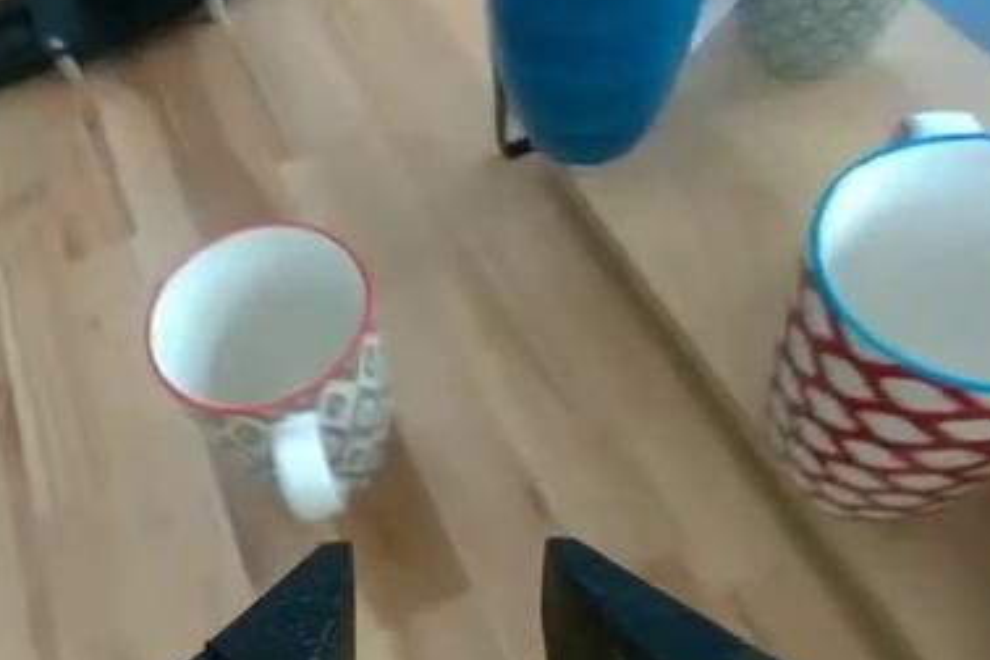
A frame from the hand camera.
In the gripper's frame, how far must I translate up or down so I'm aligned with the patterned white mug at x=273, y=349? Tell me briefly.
The gripper should go 4 cm down.

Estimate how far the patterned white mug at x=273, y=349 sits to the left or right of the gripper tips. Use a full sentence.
Measured left/right from the fingertips, the patterned white mug at x=273, y=349 sits 5 cm to the left.

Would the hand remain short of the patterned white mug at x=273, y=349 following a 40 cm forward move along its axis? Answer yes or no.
No

